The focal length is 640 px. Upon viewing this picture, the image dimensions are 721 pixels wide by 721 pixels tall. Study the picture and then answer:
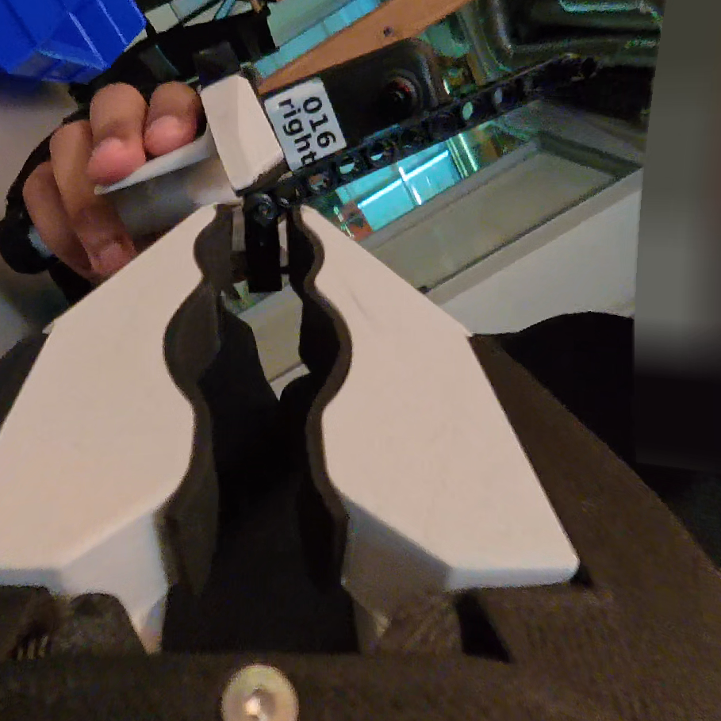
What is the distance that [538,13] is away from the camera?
3740mm

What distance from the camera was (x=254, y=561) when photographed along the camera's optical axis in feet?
1.008

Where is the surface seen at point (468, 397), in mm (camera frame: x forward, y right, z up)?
(88, 13, -4)

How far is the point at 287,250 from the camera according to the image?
132 mm

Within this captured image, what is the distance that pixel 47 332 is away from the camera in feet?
0.296

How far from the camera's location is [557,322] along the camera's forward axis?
40.9cm

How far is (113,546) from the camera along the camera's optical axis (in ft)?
0.217

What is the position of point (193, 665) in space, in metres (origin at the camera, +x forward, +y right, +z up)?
(0.055, -0.015, -0.025)

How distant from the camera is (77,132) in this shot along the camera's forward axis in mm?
223

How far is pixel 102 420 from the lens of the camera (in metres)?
0.078

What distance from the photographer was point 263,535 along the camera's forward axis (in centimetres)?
32.2

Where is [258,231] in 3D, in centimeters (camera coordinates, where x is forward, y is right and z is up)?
(13.5, -2.4, 2.9)
